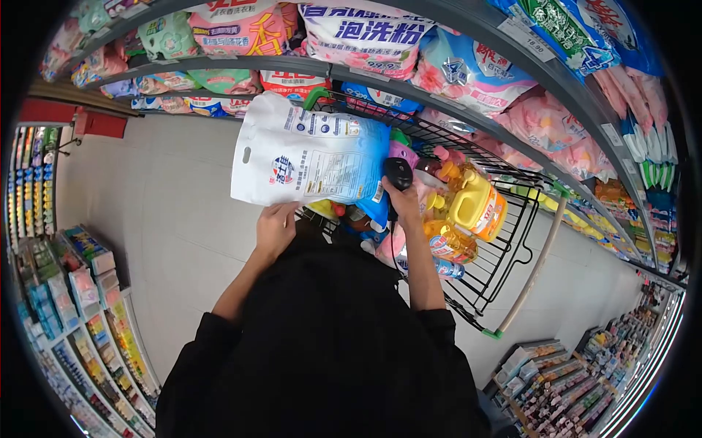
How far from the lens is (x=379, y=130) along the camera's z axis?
0.581m

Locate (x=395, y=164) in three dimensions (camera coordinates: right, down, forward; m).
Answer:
(0.100, -0.119, 0.516)

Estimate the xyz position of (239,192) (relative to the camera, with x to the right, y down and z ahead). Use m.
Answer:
(-0.263, -0.053, 0.477)

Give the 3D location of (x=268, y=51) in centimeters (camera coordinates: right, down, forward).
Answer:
(-19.8, -38.6, 39.9)

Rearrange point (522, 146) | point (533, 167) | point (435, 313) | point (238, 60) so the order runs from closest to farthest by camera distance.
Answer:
point (435, 313), point (238, 60), point (522, 146), point (533, 167)

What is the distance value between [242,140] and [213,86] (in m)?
0.492

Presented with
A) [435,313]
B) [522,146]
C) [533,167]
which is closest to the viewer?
[435,313]

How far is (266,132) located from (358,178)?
0.243 meters

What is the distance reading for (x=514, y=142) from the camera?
58.2 cm

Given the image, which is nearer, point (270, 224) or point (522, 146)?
point (270, 224)

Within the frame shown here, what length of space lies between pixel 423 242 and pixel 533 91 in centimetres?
46.6

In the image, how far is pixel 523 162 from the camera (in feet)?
2.222

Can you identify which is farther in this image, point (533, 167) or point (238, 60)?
point (533, 167)

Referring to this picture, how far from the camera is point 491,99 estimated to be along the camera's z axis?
1.299 feet

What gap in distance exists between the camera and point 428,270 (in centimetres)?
42.6

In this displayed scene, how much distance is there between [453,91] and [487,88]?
84 mm

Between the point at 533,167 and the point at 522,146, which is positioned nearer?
the point at 522,146

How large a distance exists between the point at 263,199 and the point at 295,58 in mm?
375

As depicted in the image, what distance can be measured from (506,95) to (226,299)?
2.455 ft

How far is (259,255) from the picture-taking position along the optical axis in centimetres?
42.0

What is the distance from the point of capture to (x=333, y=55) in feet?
1.276

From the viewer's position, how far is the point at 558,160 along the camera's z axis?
495 mm

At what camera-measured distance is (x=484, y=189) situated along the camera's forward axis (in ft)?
1.722
